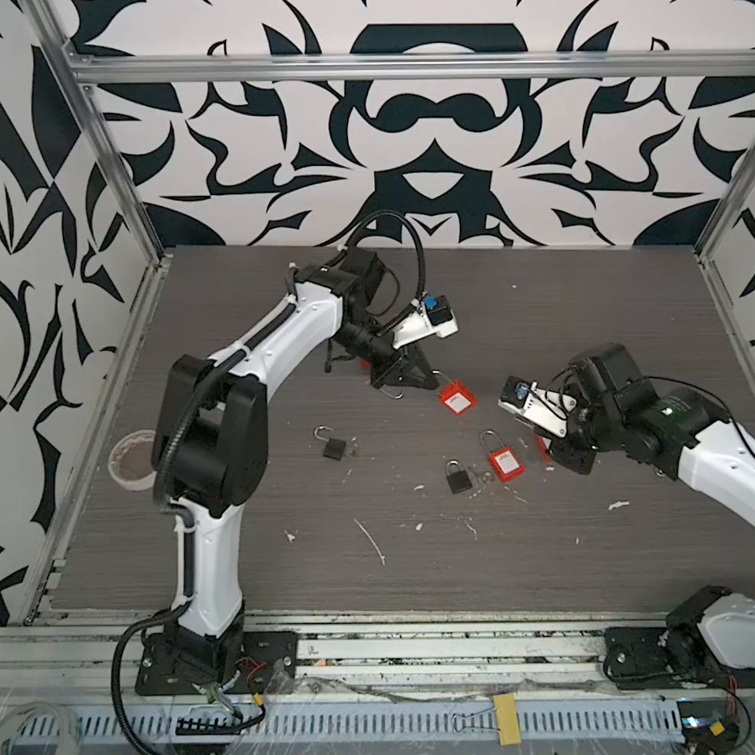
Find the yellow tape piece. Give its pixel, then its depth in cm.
(510, 733), 69.6 cm
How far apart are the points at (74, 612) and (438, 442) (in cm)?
57.6
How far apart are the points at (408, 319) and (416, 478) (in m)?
0.285
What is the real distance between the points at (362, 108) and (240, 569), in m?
0.779
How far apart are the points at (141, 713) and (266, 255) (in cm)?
82.2
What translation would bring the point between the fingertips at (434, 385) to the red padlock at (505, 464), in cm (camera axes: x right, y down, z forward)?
11.5, 13.2, 5.4
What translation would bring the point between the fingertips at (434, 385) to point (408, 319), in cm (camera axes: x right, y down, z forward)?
-3.8, -9.8, -7.0
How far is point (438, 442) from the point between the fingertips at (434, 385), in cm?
14.6
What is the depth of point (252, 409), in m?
0.527
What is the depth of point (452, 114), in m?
1.056
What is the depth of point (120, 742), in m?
0.695
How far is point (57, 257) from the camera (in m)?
0.982
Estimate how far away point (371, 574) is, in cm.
83.4
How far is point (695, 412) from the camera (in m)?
0.576
